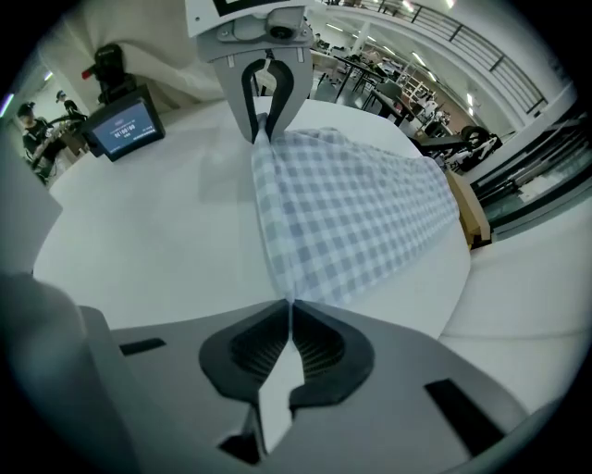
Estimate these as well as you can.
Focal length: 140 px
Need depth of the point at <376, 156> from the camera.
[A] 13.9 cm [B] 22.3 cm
[B] 22.3 cm
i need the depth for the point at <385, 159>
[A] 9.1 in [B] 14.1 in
[A] 9.1 in
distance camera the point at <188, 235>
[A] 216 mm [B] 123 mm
[B] 123 mm
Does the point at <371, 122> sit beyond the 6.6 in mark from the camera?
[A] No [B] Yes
[B] Yes
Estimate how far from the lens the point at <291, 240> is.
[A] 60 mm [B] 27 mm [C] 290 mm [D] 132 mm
[D] 132 mm
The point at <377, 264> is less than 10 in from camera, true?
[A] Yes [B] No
[A] Yes
